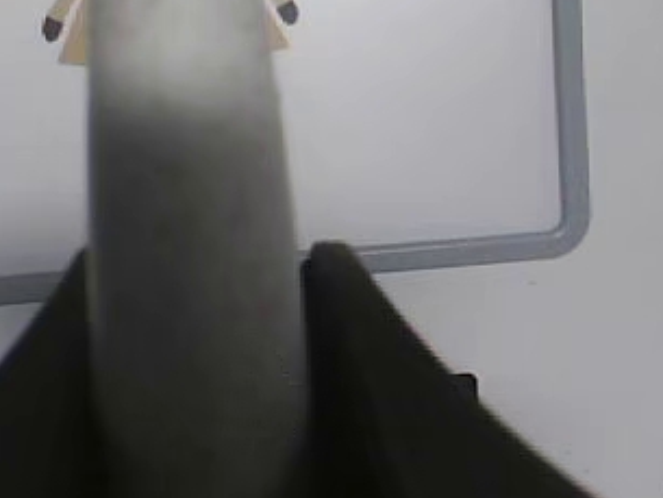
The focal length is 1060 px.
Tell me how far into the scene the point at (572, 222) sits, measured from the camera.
11.7 inches

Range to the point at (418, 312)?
12.0 inches

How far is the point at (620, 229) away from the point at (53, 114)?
6.2 inches

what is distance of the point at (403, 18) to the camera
11.0 inches

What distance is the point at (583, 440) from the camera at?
12.5 inches

